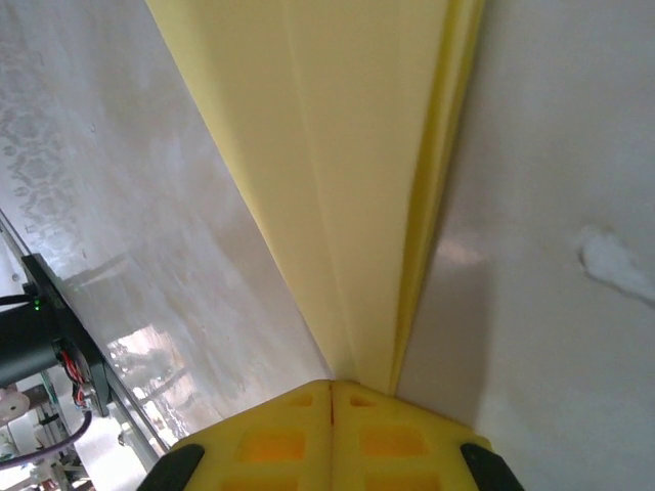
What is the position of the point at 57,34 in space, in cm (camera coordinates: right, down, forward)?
(-10.7, -8.5, 15.7)

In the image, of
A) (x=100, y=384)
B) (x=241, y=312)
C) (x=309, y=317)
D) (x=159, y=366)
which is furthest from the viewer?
(x=100, y=384)

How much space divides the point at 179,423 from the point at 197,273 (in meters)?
0.11

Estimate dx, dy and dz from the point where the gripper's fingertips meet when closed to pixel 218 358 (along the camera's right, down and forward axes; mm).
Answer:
(-38, 2, 46)

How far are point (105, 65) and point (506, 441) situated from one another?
0.508 ft

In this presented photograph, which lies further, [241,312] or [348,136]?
[241,312]

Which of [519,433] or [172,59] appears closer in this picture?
[519,433]

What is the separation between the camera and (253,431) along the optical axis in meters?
0.07

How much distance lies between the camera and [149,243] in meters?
0.15

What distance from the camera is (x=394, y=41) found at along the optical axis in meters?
0.06

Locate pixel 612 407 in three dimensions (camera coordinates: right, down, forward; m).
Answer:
(0.037, 0.020, 0.051)

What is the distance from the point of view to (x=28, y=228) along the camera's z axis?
14.77 inches

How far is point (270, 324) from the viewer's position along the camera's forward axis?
0.351 feet

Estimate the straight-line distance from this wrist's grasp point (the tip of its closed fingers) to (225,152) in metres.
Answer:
0.06

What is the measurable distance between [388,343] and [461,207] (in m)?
0.03

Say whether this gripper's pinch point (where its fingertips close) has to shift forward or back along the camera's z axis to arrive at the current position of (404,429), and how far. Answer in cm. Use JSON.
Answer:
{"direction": "back", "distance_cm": 2.3}

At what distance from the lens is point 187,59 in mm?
97

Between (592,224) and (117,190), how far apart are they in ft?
0.54

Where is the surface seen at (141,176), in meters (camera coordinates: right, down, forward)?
(-0.065, -0.026, 0.140)

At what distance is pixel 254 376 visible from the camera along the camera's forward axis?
12.3 centimetres

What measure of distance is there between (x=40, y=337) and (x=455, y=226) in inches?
15.45

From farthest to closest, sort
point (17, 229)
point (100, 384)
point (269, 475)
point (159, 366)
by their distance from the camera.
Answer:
1. point (17, 229)
2. point (100, 384)
3. point (159, 366)
4. point (269, 475)

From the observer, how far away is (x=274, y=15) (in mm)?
72

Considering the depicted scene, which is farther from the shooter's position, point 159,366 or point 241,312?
point 159,366

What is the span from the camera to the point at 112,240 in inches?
7.43

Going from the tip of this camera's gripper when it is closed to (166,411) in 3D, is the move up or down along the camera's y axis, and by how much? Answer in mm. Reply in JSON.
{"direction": "down", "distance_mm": 50}
